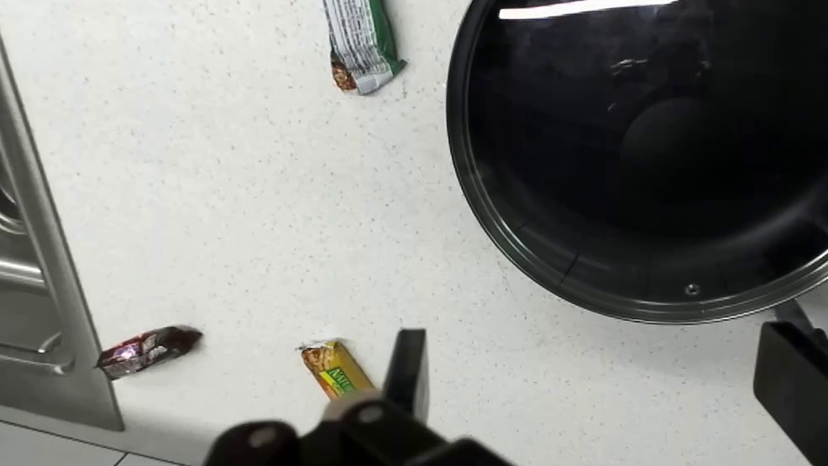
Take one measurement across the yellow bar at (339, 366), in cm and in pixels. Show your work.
Actual size: about 4.2 cm
Edge pixels: (318, 382), (353, 357)
Size in pixels = sqrt((353 - 318)^2 + (382 - 357)^2) = 43 px
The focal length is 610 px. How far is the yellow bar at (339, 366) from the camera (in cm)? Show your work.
Depth = focal length * actual size / size in pixels = 610 * 4.2 / 43 = 59.6 cm
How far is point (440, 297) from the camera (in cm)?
54.0
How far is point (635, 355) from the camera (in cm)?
52.4
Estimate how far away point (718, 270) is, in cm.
44.1
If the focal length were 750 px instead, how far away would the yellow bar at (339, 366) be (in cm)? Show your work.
Depth = focal length * actual size / size in pixels = 750 * 4.2 / 43 = 73.3 cm
